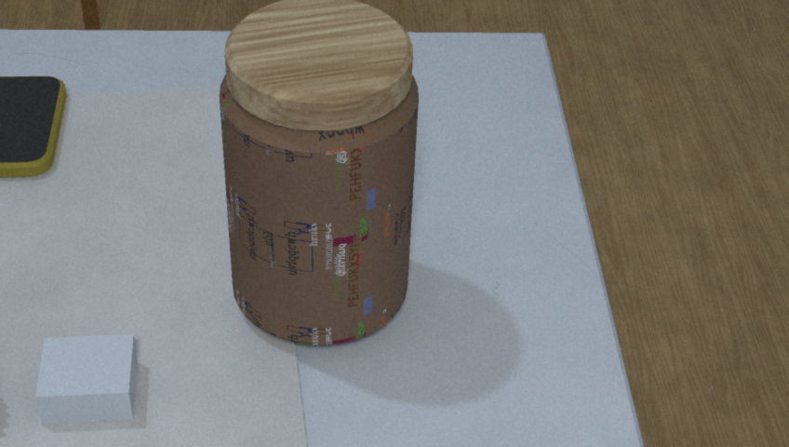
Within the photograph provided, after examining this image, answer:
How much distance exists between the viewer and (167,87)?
60.8 cm

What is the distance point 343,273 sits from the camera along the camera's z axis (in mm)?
451

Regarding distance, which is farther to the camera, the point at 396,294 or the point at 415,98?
the point at 396,294

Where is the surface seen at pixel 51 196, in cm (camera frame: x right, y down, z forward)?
(-14.8, -1.2, 54.1)

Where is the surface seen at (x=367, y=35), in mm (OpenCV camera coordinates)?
(-9, -64, 430)

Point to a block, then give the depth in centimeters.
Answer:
(86, 379), 44.4 centimeters

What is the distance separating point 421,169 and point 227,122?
6.18 inches

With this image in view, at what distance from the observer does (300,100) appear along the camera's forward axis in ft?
1.322

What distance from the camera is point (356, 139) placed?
0.415 metres

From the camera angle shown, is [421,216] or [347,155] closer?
[347,155]

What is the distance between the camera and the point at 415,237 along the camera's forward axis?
53.3 cm

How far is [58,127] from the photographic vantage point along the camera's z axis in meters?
0.570

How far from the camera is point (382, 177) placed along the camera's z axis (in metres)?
0.430

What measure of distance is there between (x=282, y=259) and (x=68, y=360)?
0.281ft

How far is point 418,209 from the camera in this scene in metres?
0.547

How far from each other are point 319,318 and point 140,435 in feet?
0.251

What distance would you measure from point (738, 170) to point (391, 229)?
1.724m
